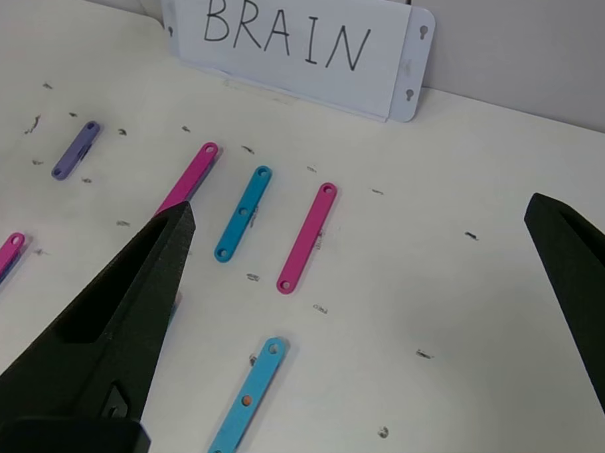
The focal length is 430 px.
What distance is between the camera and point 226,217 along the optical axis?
48.0cm

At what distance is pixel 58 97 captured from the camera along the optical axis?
60.4 centimetres

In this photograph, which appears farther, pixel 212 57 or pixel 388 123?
pixel 212 57

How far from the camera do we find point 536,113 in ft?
1.527

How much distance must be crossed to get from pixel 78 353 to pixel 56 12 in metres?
0.773

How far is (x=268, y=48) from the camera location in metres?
0.517

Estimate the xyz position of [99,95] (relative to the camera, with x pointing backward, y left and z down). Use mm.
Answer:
(-593, 271, -176)

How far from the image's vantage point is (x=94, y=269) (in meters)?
0.481

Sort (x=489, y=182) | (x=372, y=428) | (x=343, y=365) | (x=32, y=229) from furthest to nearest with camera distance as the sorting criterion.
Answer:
(x=32, y=229)
(x=489, y=182)
(x=343, y=365)
(x=372, y=428)

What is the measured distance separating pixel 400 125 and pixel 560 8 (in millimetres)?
186

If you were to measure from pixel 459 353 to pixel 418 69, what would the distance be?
28.9cm

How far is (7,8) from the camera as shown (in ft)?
2.325

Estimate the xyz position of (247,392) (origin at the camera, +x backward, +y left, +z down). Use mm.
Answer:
(-386, 48, 148)

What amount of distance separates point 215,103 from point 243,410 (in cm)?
36.5

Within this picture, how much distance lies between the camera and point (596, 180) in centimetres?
42.3

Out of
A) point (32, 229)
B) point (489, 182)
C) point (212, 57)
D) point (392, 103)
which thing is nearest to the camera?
point (489, 182)

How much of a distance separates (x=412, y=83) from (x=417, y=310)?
241 millimetres

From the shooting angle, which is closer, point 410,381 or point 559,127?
point 410,381

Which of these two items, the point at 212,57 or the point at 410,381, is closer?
the point at 410,381

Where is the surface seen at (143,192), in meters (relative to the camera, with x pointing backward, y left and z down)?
(-0.513, 0.185, -0.040)

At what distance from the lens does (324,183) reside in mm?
477

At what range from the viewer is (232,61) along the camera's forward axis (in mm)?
551

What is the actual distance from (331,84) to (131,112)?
0.263 metres
